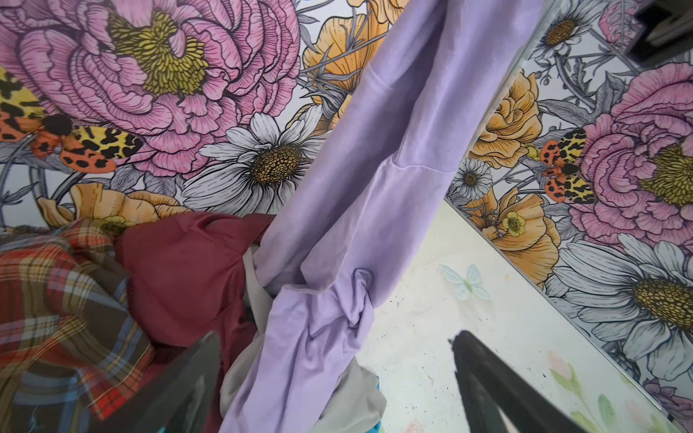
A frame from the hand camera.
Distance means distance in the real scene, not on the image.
**Question:** Distance between the spot at (607,38) and the spot at (611,139) please
Roughly is fine.
**Answer:** 0.18 metres

**Question:** Say the depth of the spot at (70,388). Roughly is fine.
**Answer:** 0.22 metres

**Question:** At what distance from the camera does the spot at (611,139) appear? Roughly is fine.
**Answer:** 0.49 metres

**Question:** The spot at (171,61) vs the spot at (157,406): is the first one farther from the camera?
**Answer:** Yes

